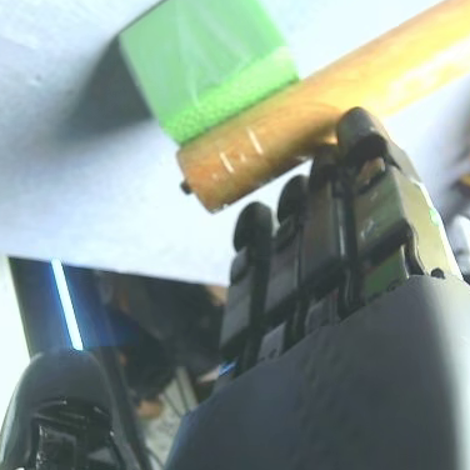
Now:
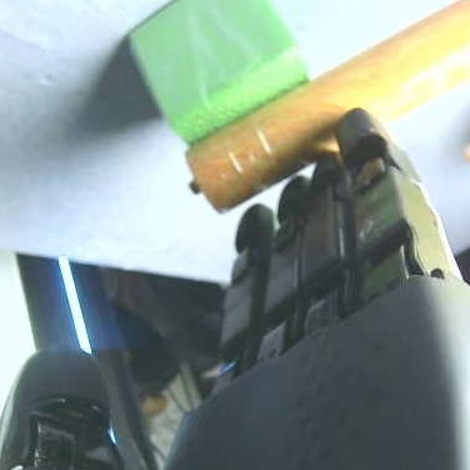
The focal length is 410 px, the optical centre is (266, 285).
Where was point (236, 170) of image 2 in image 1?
[227, 170]
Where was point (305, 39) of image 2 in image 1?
[296, 39]
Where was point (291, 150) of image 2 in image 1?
[283, 150]
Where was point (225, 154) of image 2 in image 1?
[216, 154]
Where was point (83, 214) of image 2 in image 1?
[74, 216]
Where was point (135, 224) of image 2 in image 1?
[128, 226]
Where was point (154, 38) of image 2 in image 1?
[143, 38]
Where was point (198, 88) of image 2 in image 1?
[188, 87]
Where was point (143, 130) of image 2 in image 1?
[133, 131]
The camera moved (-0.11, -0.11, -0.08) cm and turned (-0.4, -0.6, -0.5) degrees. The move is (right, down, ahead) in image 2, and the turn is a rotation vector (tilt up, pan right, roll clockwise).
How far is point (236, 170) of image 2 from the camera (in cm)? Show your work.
Match in image 1: (227, 170)
Lens distortion: small
Without the rotation = (227, 170) rotated by (0.4, 0.6, 0.5) degrees = (232, 167)
Shift in x = 232 − 236 = -4 px, too small to triangulate
Depth by eye ≈ 14.9 cm
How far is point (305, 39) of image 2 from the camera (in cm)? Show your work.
Match in image 1: (296, 39)
Lens distortion: small
Without the rotation = (296, 39) rotated by (0.4, 0.6, 0.5) degrees = (303, 35)
Shift in y = 35 − 39 = -4 px, too small to triangulate
Depth by eye ≈ 21.5 cm
